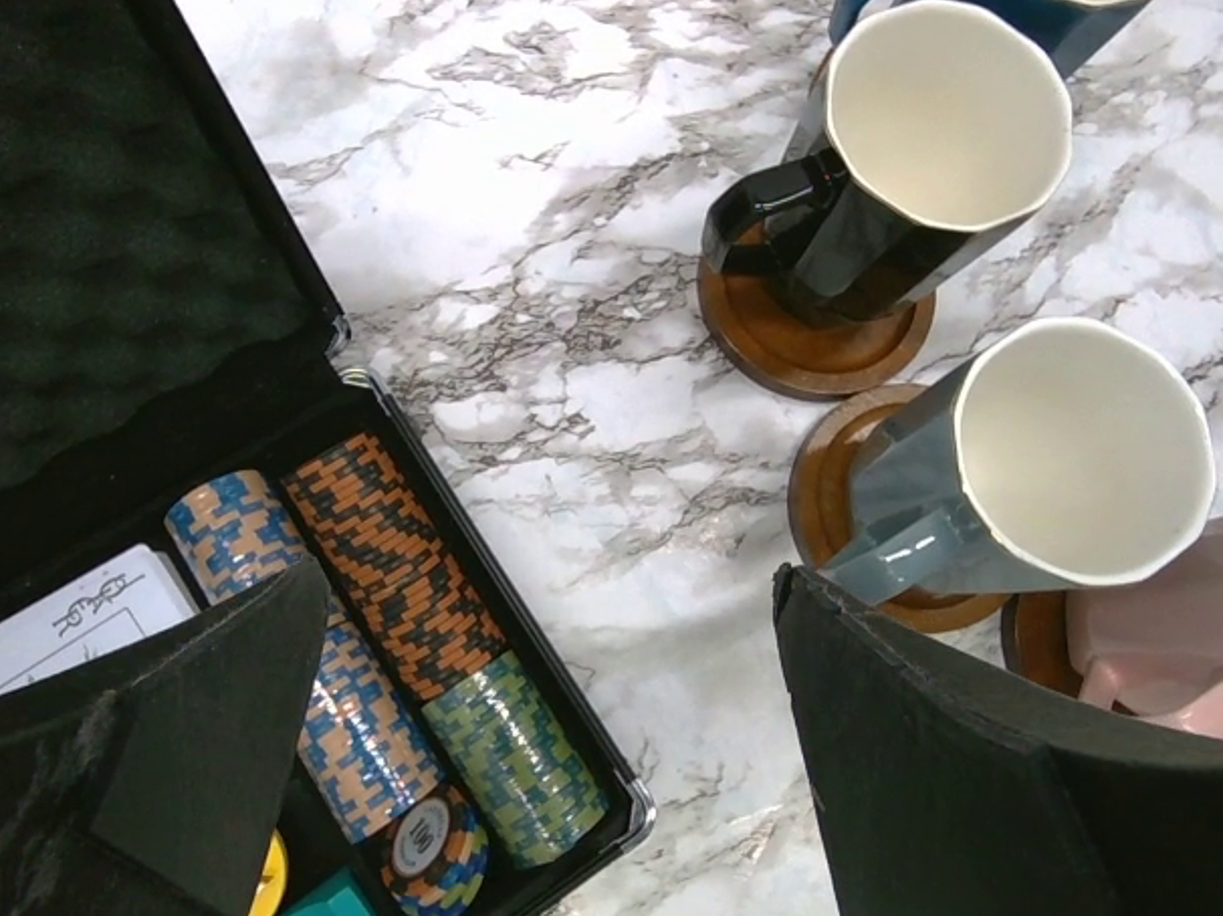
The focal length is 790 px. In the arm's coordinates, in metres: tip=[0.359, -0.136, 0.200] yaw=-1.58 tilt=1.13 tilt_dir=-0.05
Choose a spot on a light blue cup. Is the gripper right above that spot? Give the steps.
Light blue cup: at (1050, 467)
Spot straight below the gripper: (530, 635)
Gap right in the picture ≈ 0.171 m
Gap up in the picture ≈ 0.053 m
Picture right, in the arm's axes = (cos(yaw), sin(yaw)) = (cos(-1.58), sin(-1.58)) = (-0.009, -1.000)
Picture up, in the arm's axes = (-sin(yaw), cos(yaw)) = (1.000, -0.009)
Move = gap right · picture right + gap up · picture up = 0.171 · (-0.009, -1.000) + 0.053 · (1.000, -0.009) = (0.051, -0.171) m
Goal = tip + move = (0.359, -0.136) + (0.051, -0.171) = (0.410, -0.307) m
Distance to move = √(0.051² + (-0.171)²) = 0.178 m
Lined up (within 0.02 m)? 0.178 ≥ 0.02, so no
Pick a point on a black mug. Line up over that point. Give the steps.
Black mug: at (937, 111)
Spot straight below the gripper: (530, 635)
Gap right in the picture ≈ 0.132 m
Gap up in the picture ≈ 0.169 m
Picture right, in the arm's axes = (cos(yaw), sin(yaw)) = (cos(-1.58), sin(-1.58)) = (-0.009, -1.000)
Picture up, in the arm's axes = (-sin(yaw), cos(yaw)) = (1.000, -0.009)
Move = gap right · picture right + gap up · picture up = 0.132 · (-0.009, -1.000) + 0.169 · (1.000, -0.009) = (0.168, -0.134) m
Goal = tip + move = (0.359, -0.136) + (0.168, -0.134) = (0.527, -0.270) m
Distance to move = √(0.168² + (-0.134)²) = 0.215 m
Lined up before the move (within 0.02 m)? 0.215 ≥ 0.02, so no
